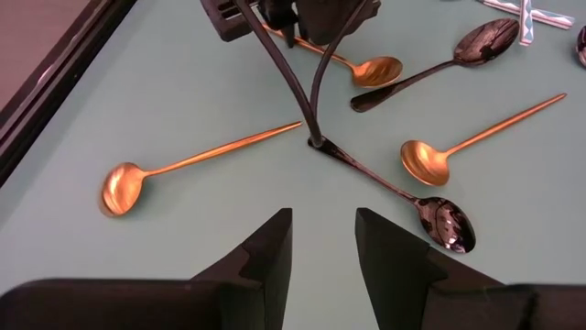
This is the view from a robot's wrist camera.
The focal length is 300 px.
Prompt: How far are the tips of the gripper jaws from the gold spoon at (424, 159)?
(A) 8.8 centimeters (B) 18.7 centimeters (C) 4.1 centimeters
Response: B

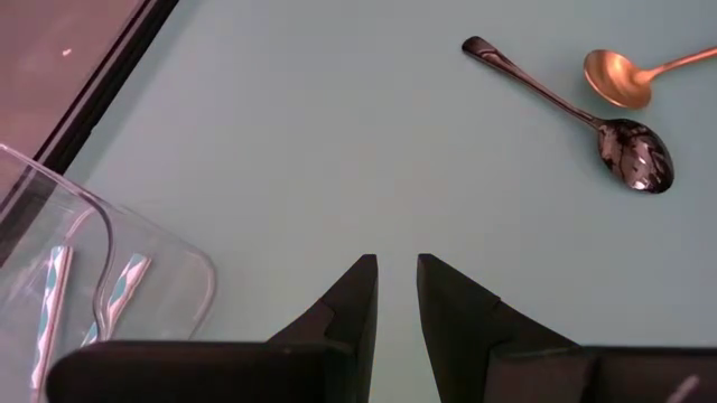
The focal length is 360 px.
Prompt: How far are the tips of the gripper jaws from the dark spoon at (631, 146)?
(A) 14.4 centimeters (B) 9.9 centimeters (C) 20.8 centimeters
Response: C

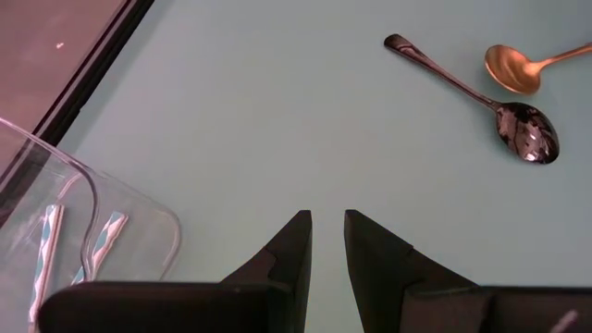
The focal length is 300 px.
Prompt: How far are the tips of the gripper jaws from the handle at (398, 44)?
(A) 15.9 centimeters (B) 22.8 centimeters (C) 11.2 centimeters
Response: B

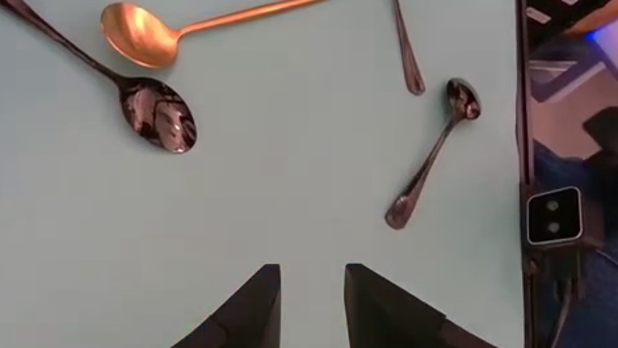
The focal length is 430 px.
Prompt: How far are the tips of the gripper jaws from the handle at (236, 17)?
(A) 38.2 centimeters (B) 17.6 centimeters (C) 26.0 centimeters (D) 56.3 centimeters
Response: C

